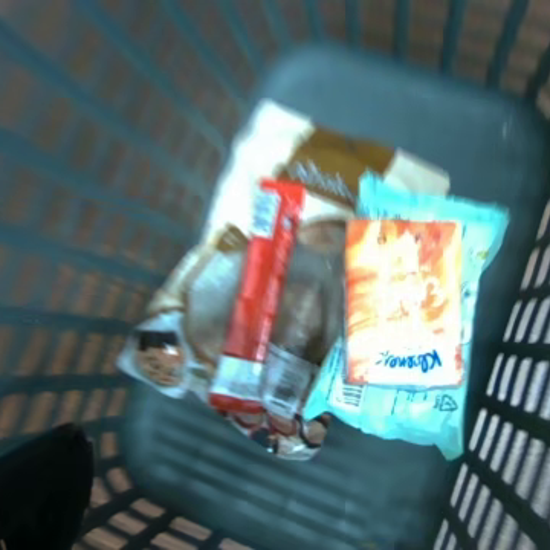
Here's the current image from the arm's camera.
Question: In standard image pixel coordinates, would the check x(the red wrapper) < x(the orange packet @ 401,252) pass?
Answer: yes

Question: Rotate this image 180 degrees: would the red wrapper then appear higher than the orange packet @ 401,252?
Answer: yes

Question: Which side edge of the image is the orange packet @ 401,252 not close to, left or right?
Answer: left

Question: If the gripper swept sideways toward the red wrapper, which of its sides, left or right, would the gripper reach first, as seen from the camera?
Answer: right

